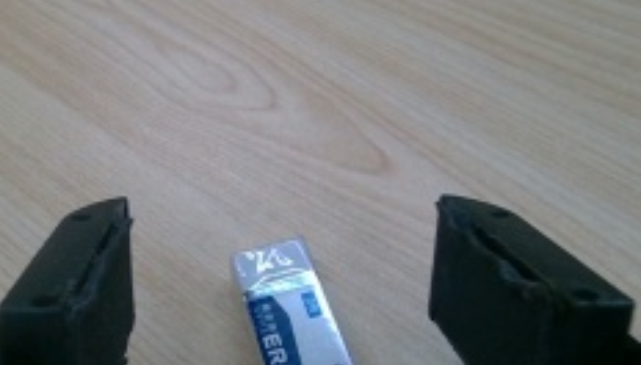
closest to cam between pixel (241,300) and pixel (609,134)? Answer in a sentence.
Of pixel (241,300) and pixel (609,134), the shallower in depth is pixel (241,300).
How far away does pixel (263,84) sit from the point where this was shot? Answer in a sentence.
In camera coordinates, pixel (263,84) has a depth of 177 mm.
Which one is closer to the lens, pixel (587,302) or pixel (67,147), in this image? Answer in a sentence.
Between pixel (587,302) and pixel (67,147), the one more in the foreground is pixel (587,302).
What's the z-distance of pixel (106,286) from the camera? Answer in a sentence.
The depth of pixel (106,286) is 77 mm.
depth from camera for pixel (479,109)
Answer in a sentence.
Looking through the camera, pixel (479,109) is about 179 mm away.
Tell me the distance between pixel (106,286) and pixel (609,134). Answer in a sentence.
The real-world distance between pixel (106,286) and pixel (609,134) is approximately 149 mm.
